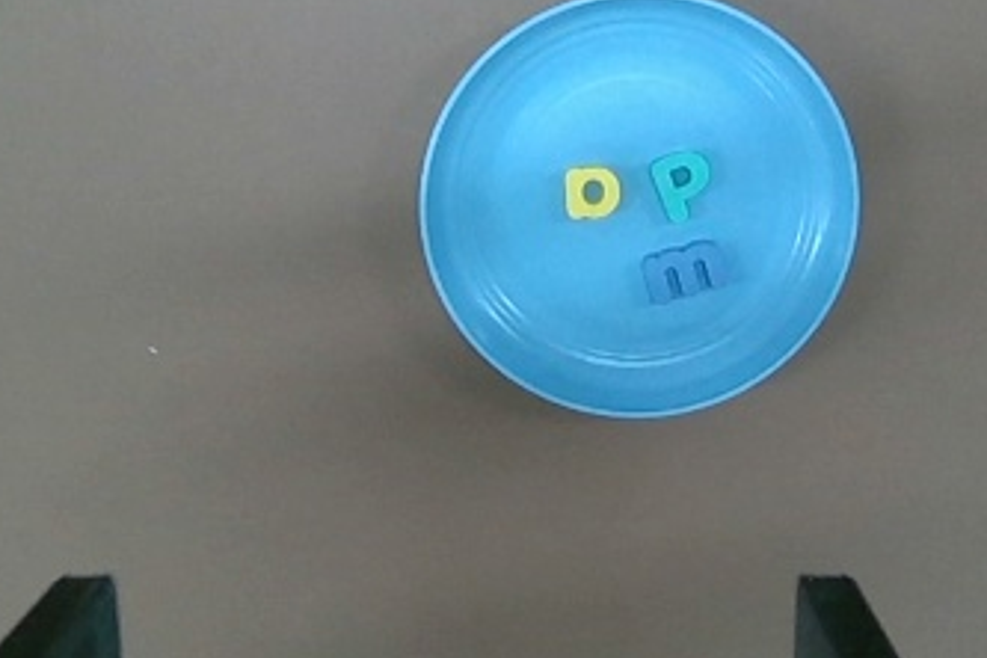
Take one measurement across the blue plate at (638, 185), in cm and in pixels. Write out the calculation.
Real size ~ 19.6 cm
Edge pixels: (422, 204), (858, 204)
Size in pixels = 858 - 422 = 436 px
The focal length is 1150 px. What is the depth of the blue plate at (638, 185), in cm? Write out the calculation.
Depth = focal length * real size / size in pixels = 1150 * 19.6 / 436 = 51.7 cm
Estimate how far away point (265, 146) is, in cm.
53.6
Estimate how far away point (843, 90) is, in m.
0.532
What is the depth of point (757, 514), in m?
0.567
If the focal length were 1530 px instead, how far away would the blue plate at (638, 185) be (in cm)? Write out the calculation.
Depth = focal length * real size / size in pixels = 1530 * 19.6 / 436 = 68.8 cm
